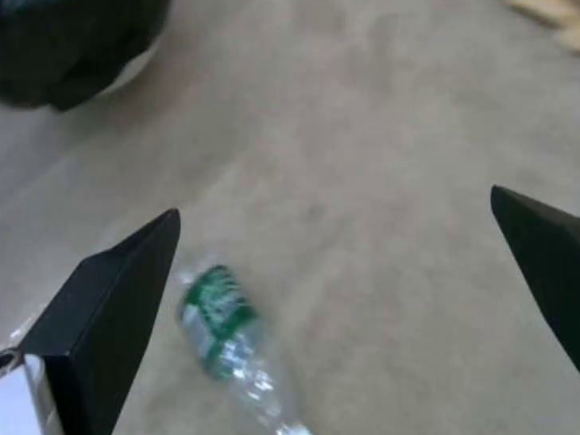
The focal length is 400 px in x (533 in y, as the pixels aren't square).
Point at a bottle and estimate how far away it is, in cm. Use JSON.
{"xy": [233, 345], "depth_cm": 33.0}
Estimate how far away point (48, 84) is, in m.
0.35
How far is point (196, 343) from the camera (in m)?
0.34
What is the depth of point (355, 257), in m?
0.41
